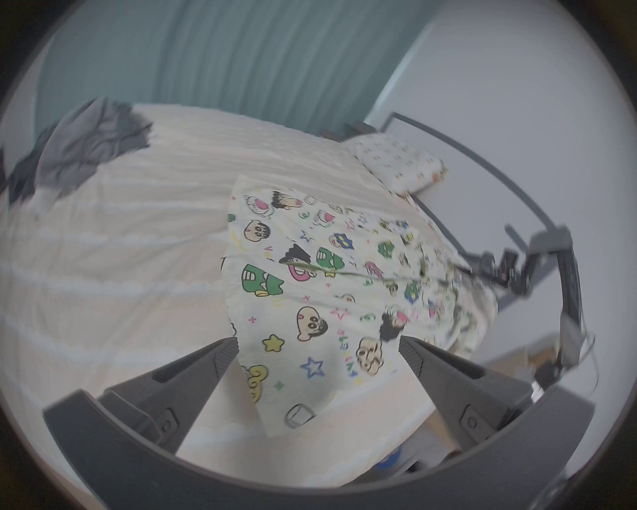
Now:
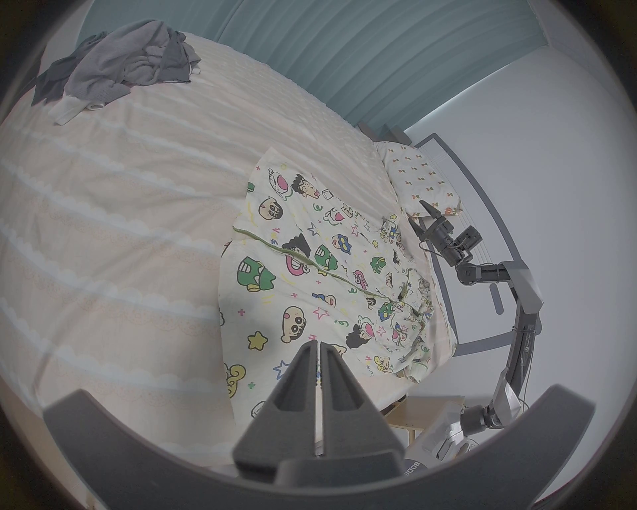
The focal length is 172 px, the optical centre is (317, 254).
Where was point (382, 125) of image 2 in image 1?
[343, 125]
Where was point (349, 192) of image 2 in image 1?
[332, 193]
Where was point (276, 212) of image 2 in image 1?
[263, 231]
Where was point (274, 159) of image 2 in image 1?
[246, 185]
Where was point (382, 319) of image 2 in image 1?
[412, 300]
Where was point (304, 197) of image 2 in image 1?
[287, 209]
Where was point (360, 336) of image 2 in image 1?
[393, 325]
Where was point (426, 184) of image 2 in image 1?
[405, 161]
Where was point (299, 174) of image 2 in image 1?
[275, 191]
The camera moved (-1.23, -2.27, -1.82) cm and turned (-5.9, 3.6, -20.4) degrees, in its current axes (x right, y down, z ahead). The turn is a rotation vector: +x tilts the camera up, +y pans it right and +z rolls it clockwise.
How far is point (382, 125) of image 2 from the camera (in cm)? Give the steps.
Same point in image 1: (343, 125)
Lens distortion: too large to triangulate
Estimated depth ~ 131.2 cm
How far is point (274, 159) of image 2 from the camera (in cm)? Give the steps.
Same point in image 1: (246, 185)
Lens distortion: too large to triangulate
Estimated depth ~ 29.2 cm
